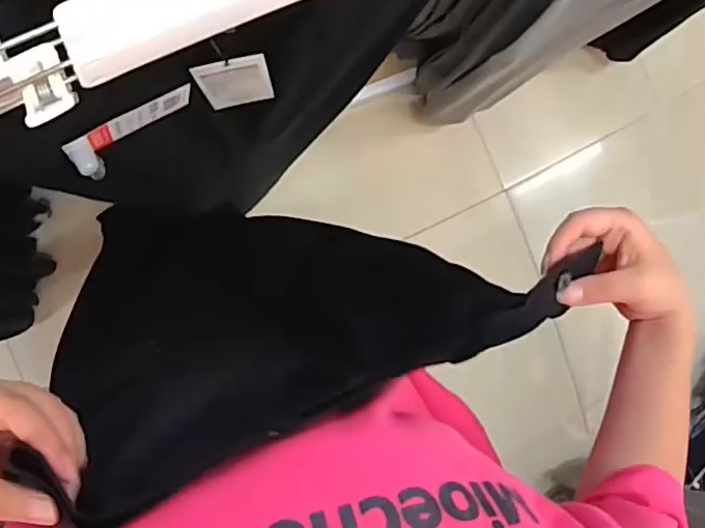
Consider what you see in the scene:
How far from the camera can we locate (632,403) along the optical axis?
0.43 meters

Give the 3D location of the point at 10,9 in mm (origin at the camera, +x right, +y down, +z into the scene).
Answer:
(-154, -118, 246)

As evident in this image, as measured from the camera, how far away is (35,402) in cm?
24.2

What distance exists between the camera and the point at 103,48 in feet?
0.80

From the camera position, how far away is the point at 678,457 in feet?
1.37

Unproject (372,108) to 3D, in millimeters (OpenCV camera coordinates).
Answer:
(53, -356, 1455)

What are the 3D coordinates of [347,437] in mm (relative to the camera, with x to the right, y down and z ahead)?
(0, 78, 281)

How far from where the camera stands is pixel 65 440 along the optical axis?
242mm

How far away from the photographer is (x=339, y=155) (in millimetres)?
1405

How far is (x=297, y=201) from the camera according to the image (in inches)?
54.62

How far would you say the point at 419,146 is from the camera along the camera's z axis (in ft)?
4.77

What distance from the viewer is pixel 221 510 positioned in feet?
0.80
